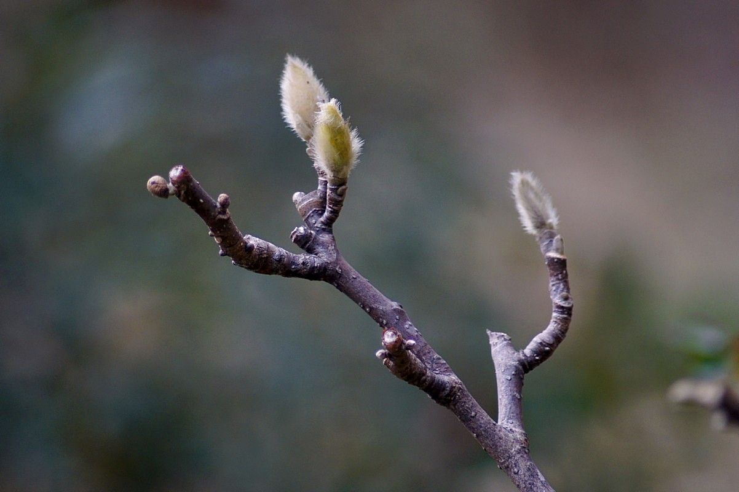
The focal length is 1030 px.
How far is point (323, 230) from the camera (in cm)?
21.1
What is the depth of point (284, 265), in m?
0.20
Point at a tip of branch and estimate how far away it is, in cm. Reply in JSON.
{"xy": [533, 204], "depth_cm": 22.8}
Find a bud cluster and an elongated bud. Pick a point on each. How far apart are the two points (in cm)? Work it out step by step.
Bud cluster: pixel (318, 121), depth ≈ 20.1 cm
Elongated bud: pixel (300, 96), depth ≈ 21.5 cm
Offset in the image plane ≈ 0.8 cm
Depth offset = 21.5 - 20.1 = 1.4 cm
Straight-line distance = √(offset in the image plane² + depth offset²) = √(0.8² + 1.4²) = 1.6 cm
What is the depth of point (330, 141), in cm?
20.2
